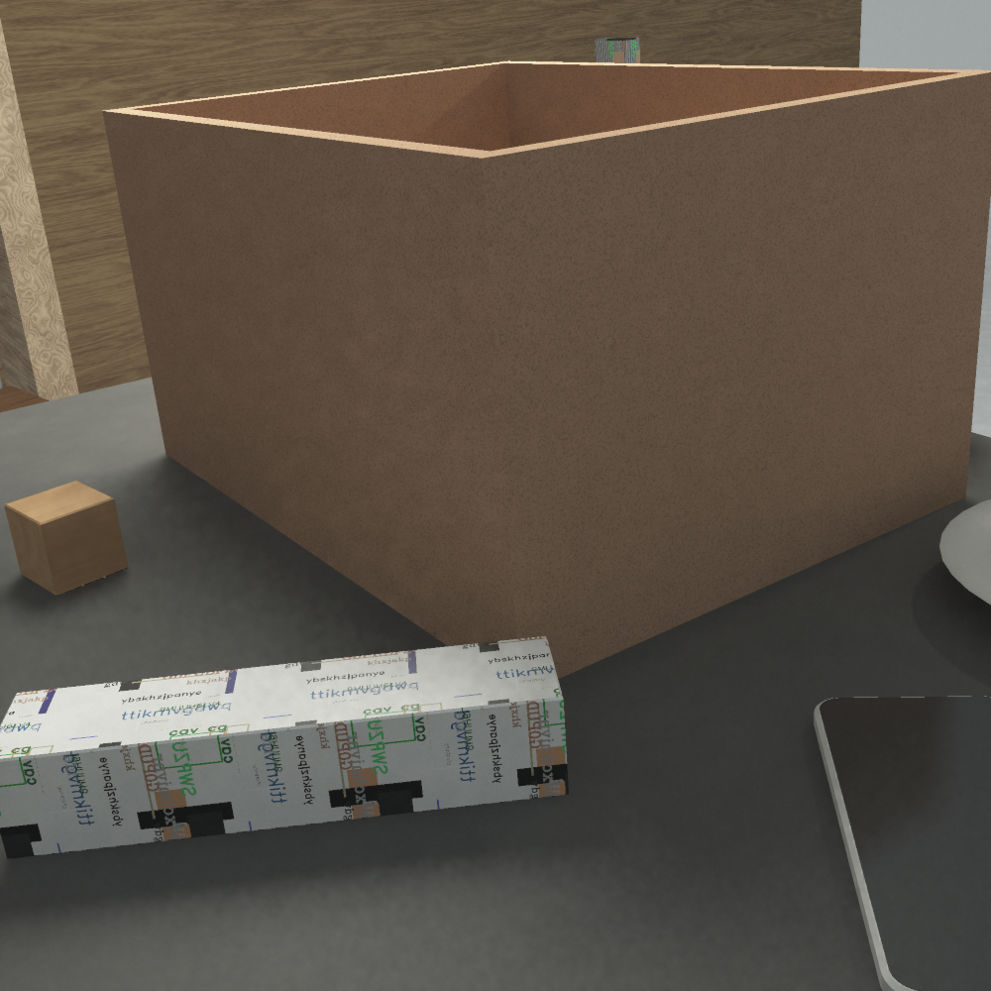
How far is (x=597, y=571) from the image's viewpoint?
527mm

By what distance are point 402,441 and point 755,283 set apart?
16.7 cm

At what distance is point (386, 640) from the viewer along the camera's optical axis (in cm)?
57.4

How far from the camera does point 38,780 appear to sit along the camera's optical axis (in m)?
0.434

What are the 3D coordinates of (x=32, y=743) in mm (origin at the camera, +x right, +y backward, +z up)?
(-163, -437, -87)

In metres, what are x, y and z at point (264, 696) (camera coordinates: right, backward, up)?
(-0.085, -0.456, -0.073)

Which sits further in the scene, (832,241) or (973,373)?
(973,373)

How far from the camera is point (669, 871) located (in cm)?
41.5

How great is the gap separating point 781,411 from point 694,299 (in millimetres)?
82

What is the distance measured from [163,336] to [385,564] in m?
0.265

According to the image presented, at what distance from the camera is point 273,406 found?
2.150 ft

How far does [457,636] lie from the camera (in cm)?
55.5

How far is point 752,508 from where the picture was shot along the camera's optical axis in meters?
0.575

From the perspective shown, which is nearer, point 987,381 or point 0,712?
point 0,712

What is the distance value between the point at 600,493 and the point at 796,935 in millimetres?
196

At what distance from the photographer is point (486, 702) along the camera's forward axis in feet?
1.448

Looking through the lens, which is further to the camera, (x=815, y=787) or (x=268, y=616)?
(x=268, y=616)
